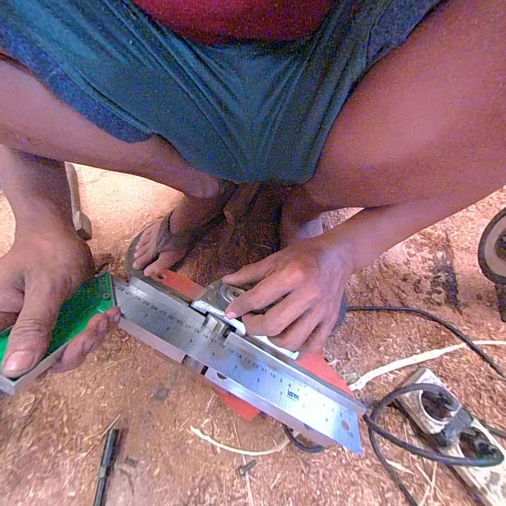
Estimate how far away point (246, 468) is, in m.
0.32
